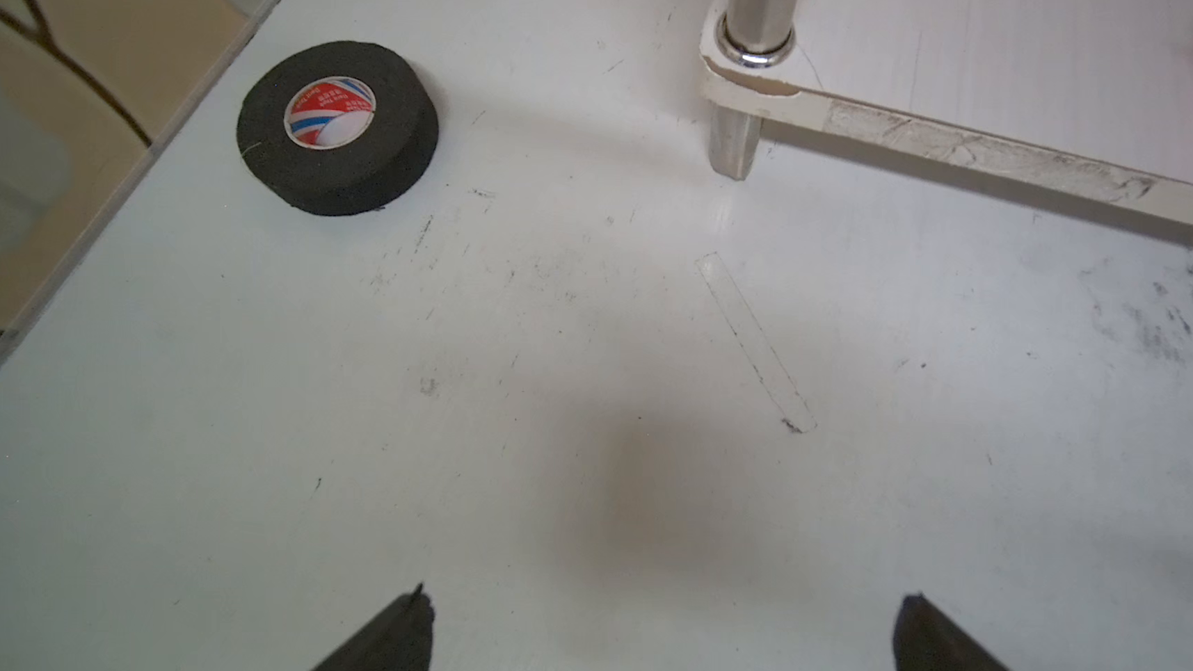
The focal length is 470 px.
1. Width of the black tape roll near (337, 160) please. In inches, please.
Approx. 3.4 in.
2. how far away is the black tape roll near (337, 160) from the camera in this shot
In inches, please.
Approx. 8.6 in.
